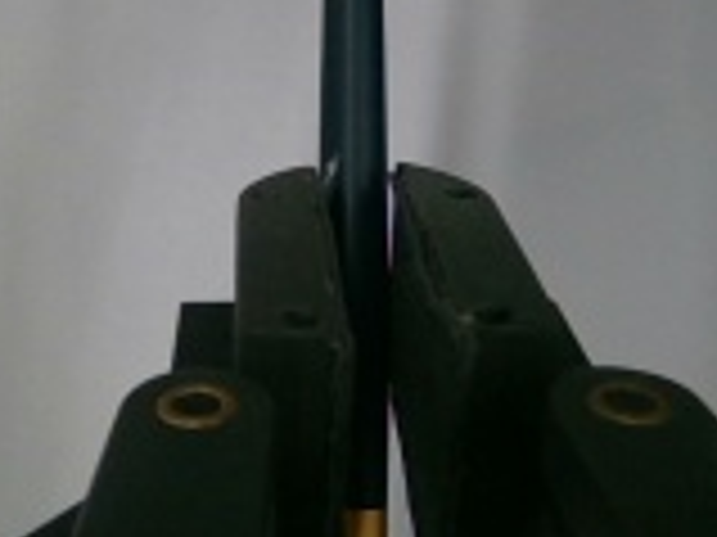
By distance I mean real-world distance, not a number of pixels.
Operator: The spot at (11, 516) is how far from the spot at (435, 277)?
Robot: 13.7 cm
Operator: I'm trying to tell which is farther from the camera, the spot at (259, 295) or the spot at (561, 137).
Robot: the spot at (561, 137)
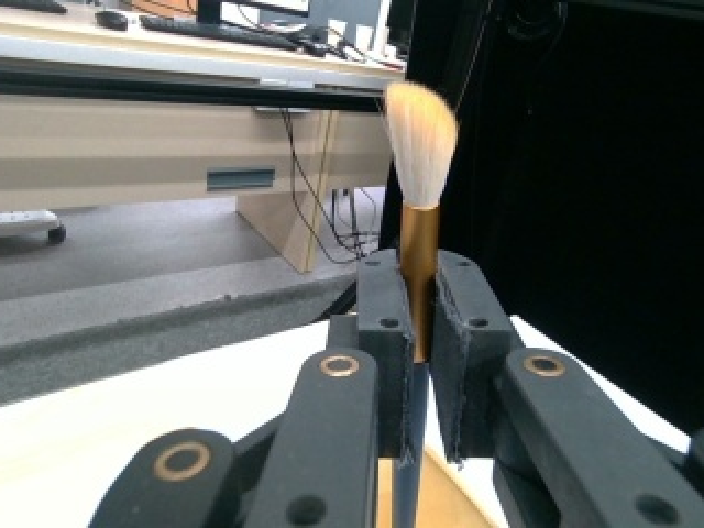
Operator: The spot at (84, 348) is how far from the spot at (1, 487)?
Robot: 105.2 cm
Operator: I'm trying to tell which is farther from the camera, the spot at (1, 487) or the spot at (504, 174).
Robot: the spot at (504, 174)
